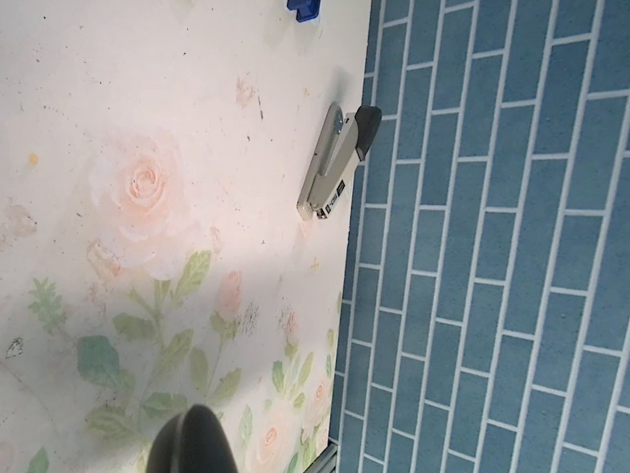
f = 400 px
the black mouse near <190, 449> camera range: 79 millimetres.
the spot at <424, 255> depth (from camera): 674 millimetres.
farther object (the spot at <614, 439> | the spot at <32, 142>): The spot at <614, 439>.
the spot at <281, 461> depth estimate: 556 millimetres.
the black mouse near <190, 449> to the spot at <281, 461> straight line: 543 millimetres.
